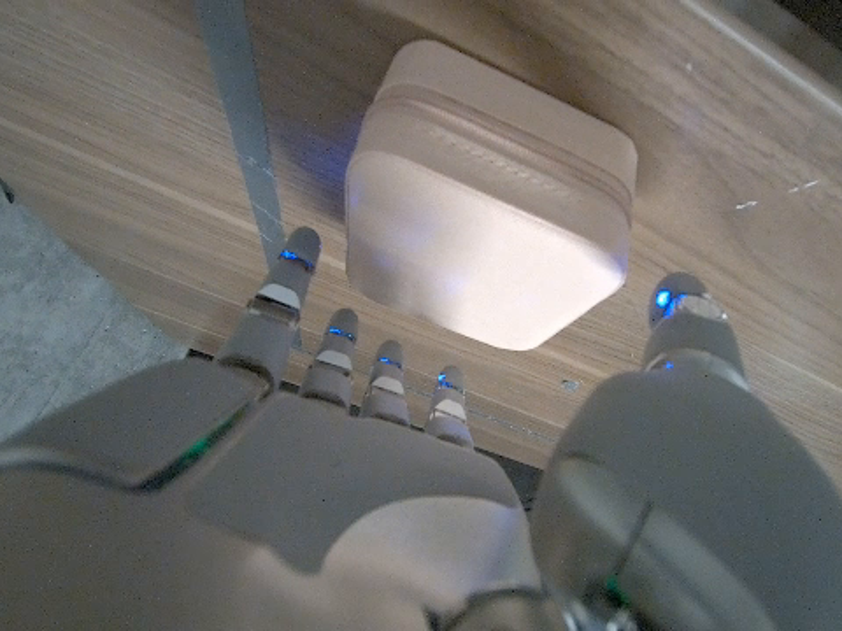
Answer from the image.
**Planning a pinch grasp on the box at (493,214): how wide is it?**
0.089 m

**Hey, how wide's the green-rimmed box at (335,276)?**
No green-rimmed box in this image

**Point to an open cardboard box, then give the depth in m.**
Open cardboard box not visible

